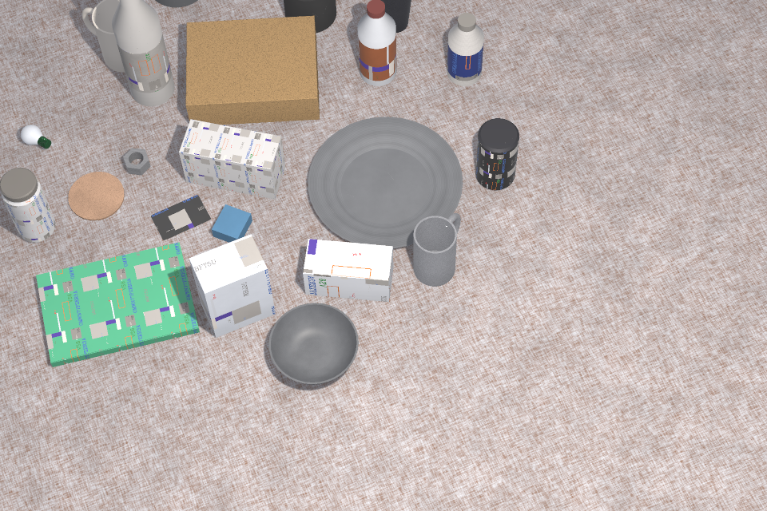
### Give the depth of the coaster at (96, 196) relative to the camera.
[A] 5.27 m [B] 2.49 m [C] 11.15 m
B

### Find the distance between the block at (232, 223) and the camera.
[A] 1.49 m [B] 2.44 m
B

### I want to know how far the coaster at (96, 196) is from the block at (232, 223).
[A] 0.09 m [B] 0.24 m [C] 0.15 m
B

### Let me know whether the nut at (135, 156) is farther from the camera than 5 m.
[A] Yes [B] No
B

### Measure point (138, 305) to the box at (233, 285), straight line.
[A] 0.13 m [B] 0.21 m
B

### How far back from the lens is point (662, 310)?
[A] 4.91 m [B] 2.38 m
B

### What's the camera depth reading for the box at (233, 285)?
[A] 2.25 m [B] 3.86 m
A

